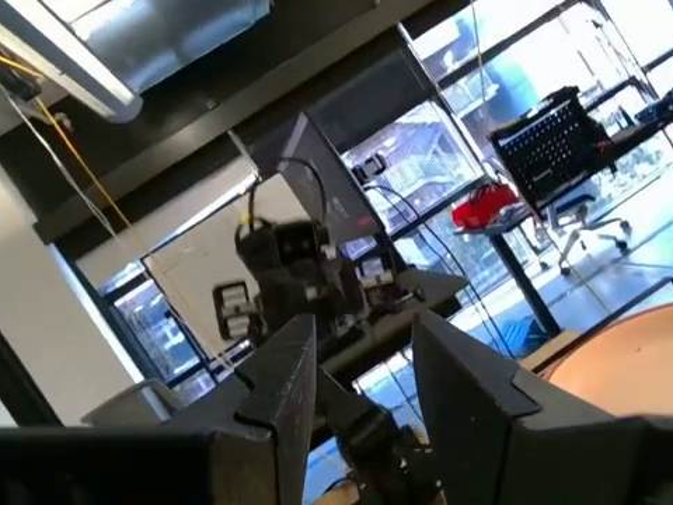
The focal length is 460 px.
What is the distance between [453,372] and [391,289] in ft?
3.675

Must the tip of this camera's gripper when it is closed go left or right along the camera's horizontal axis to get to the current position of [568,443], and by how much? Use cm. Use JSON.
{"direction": "right", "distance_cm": 1.8}

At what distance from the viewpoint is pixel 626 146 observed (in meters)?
2.311

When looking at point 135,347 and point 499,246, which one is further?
point 135,347

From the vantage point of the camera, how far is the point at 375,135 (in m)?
3.556

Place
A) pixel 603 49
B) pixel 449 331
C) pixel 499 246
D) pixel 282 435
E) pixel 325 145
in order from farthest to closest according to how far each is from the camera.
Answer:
pixel 603 49, pixel 499 246, pixel 325 145, pixel 449 331, pixel 282 435

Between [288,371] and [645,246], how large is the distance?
3510 millimetres

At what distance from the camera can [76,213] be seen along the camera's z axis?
10.959 feet

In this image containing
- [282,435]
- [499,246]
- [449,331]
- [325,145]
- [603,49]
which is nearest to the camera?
[282,435]

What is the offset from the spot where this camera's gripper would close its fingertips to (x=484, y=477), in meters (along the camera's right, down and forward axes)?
(0.015, 0.016, -0.041)

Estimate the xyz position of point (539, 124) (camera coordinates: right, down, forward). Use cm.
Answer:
(97.9, -62.1, 221.5)

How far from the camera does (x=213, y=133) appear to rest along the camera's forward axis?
3.402 meters

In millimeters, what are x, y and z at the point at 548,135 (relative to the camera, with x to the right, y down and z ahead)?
(1031, -570, 2227)

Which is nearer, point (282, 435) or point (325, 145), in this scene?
point (282, 435)

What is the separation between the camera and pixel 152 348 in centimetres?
341.6

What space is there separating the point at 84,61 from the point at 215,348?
6.724 ft

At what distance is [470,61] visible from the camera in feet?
12.043

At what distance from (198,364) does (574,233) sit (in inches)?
115.71

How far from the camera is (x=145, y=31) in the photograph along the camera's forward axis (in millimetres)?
2754

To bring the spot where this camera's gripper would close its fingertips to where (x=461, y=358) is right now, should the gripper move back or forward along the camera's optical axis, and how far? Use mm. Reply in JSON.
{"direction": "back", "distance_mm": 31}

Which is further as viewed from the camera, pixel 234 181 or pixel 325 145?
pixel 234 181

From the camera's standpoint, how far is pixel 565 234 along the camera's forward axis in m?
3.316

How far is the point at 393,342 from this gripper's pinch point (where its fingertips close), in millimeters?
901

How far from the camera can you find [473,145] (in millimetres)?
3595

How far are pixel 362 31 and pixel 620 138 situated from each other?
2.054 metres

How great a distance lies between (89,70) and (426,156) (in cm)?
242.6

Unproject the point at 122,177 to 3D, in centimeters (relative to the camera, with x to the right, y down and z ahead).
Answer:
(-160.7, -56.4, 334.2)
